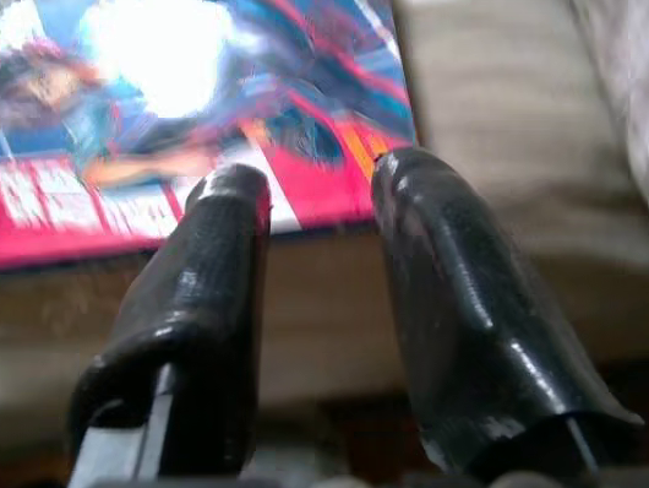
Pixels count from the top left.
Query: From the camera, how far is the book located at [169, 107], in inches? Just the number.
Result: 8.6
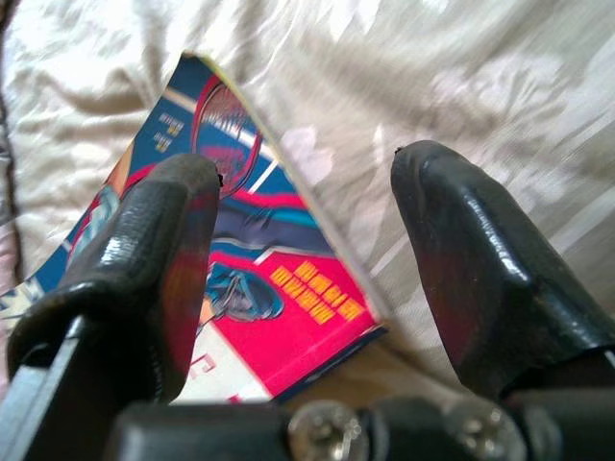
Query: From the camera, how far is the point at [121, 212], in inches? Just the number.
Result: 2.5
